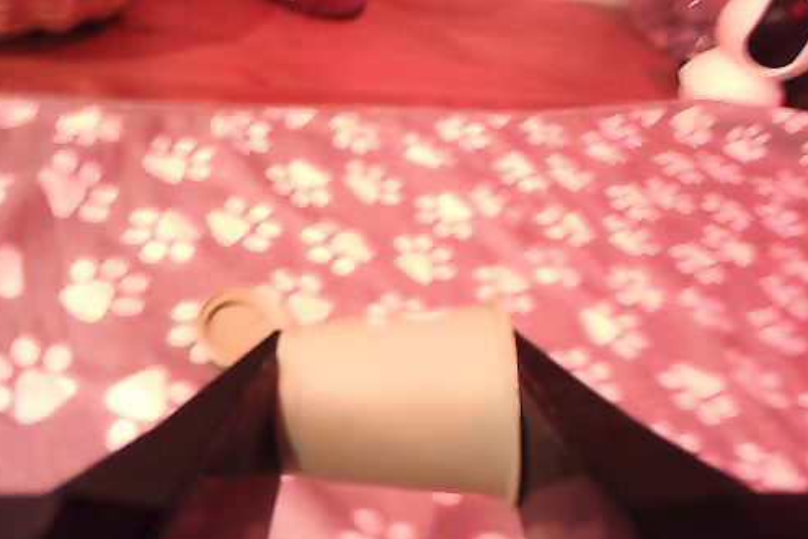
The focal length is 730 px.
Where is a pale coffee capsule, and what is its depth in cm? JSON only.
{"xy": [400, 402], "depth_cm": 11.1}
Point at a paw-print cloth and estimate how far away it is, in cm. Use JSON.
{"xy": [75, 200], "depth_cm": 30.9}
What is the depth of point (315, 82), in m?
0.45
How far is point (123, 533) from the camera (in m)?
0.06
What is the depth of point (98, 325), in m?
0.27
